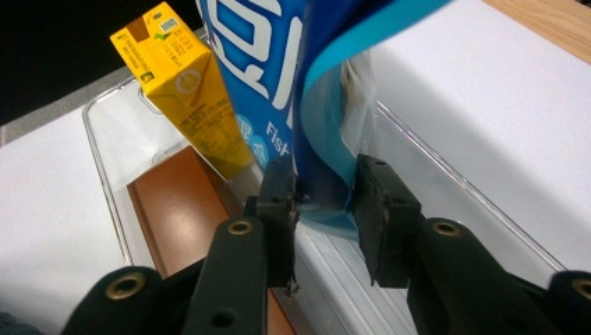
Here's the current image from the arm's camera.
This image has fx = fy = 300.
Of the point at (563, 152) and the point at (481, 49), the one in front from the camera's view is the point at (563, 152).
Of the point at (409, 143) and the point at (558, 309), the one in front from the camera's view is the point at (558, 309).
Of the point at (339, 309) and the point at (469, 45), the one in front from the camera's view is the point at (339, 309).
